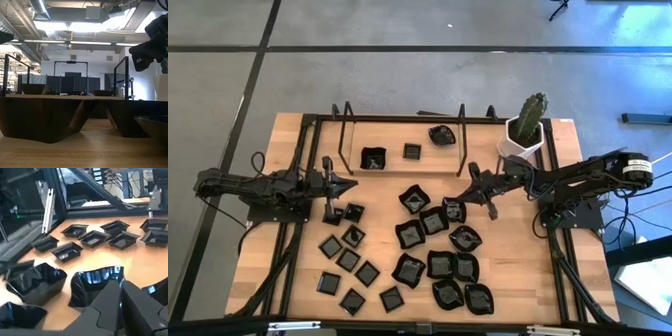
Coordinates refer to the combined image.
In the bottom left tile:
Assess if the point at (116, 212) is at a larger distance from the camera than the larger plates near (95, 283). yep
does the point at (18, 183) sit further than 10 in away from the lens yep
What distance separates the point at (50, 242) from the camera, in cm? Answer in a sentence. From the lens, the point at (50, 242) is about 54.6 cm away.
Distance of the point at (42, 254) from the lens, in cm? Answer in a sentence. The point at (42, 254) lies at roughly 51.0 cm from the camera.
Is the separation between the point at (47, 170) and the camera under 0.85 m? yep
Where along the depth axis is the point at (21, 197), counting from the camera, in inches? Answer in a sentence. The point at (21, 197) sits 33.2 in from the camera.
